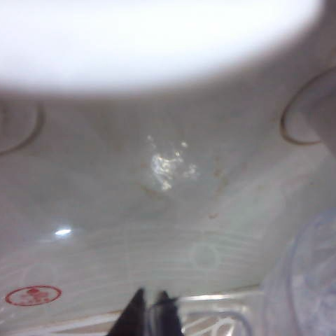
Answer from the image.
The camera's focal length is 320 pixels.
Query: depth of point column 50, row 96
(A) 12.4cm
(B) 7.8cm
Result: B
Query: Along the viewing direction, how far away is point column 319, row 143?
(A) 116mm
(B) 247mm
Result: A
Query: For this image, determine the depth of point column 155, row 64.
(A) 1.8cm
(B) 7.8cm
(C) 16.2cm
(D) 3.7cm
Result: B
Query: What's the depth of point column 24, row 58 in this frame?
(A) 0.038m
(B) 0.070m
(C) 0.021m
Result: B
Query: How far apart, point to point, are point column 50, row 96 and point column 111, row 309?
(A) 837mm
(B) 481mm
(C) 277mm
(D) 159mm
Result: D
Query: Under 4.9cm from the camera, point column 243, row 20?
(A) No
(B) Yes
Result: A
